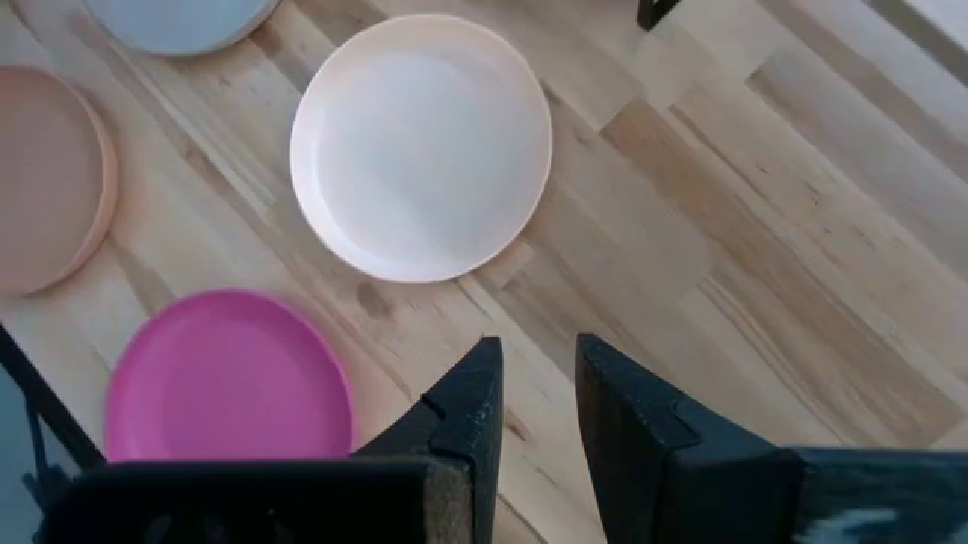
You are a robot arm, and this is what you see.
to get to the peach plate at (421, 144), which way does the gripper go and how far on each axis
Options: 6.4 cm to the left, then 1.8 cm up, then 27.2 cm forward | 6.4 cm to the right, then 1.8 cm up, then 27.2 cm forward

6.4 cm to the left, then 1.8 cm up, then 27.2 cm forward

